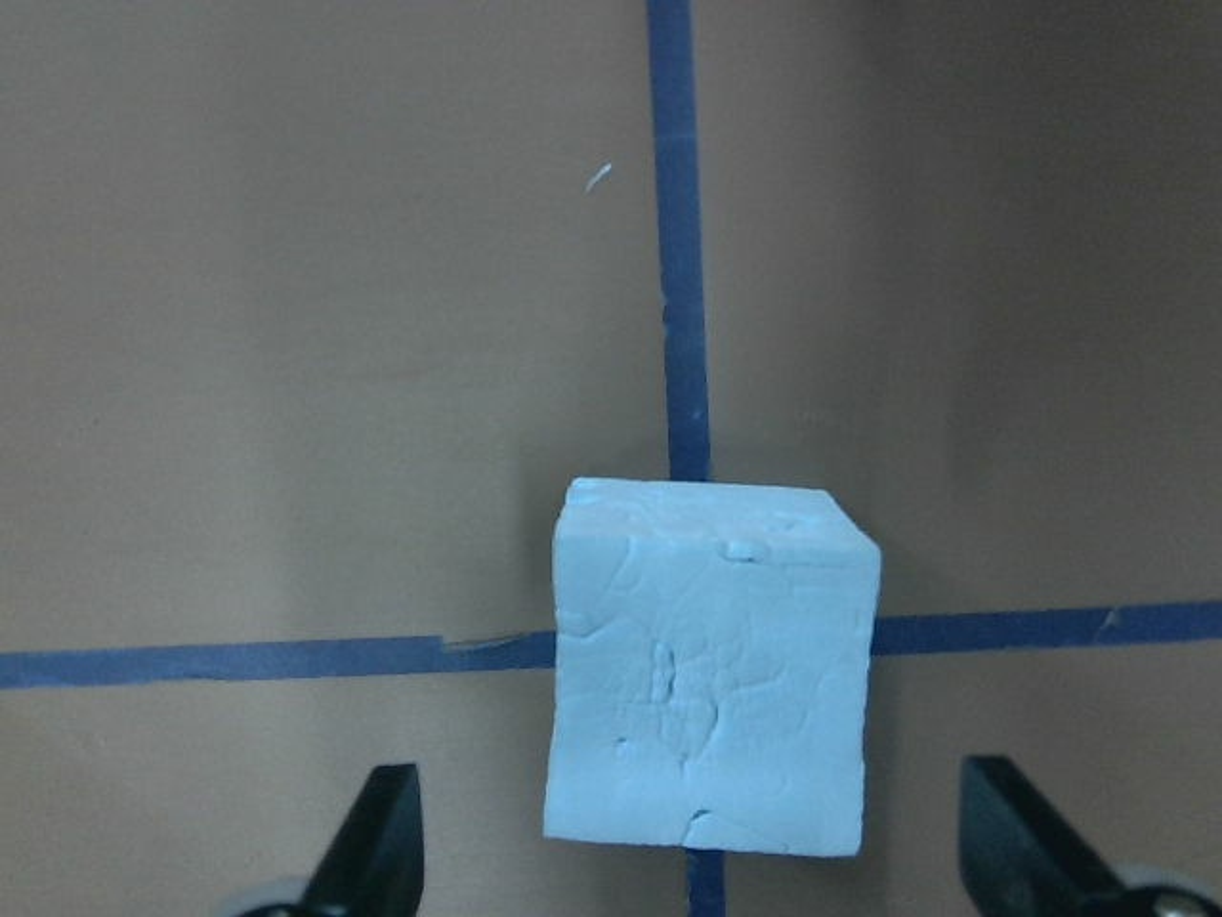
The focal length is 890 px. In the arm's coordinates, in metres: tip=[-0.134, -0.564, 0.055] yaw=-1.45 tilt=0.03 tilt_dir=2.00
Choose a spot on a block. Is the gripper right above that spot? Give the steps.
Block: pixel (715, 602)
Spot straight below the gripper: (684, 773)
Offset right in the picture ≈ 0.006 m
Offset up in the picture ≈ 0.033 m
Picture right, in the arm's axes = (cos(yaw), sin(yaw)) = (cos(-1.45), sin(-1.45)) = (0.121, -0.993)
Picture up, in the arm's axes = (-sin(yaw), cos(yaw)) = (0.993, 0.121)
Move = offset right × picture right + offset up × picture up = 0.006 × (0.121, -0.993) + 0.033 × (0.993, 0.121) = (0.033, -0.002) m
Goal = tip + move = (-0.134, -0.564) + (0.033, -0.002) = (-0.101, -0.566) m
Length of the move = √(0.033² + (-0.002)²) = 0.033 m
Lined up (within 0.02 m)? 0.033 ≥ 0.02, so no
